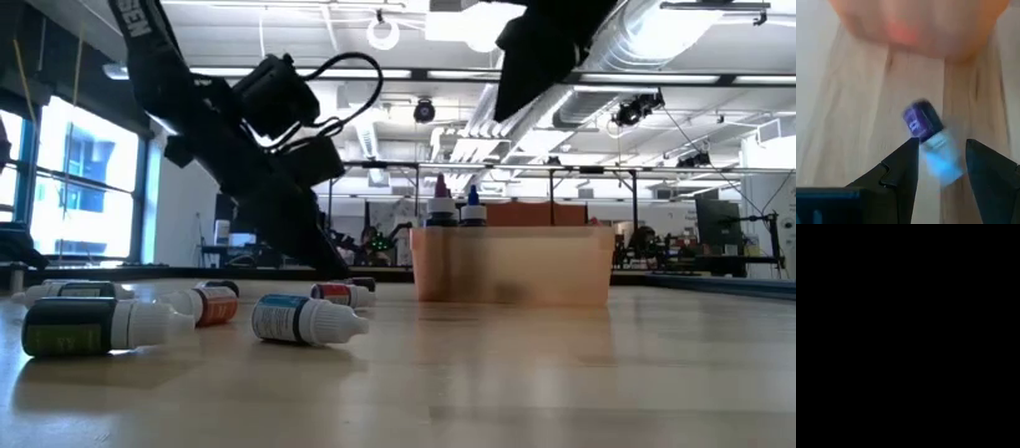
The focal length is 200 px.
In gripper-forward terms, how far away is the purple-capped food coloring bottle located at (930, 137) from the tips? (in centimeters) 0.6
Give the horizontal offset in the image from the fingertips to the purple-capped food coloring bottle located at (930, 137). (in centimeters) 0.9 to the left
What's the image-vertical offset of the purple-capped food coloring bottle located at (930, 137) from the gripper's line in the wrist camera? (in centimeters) 0.4 up
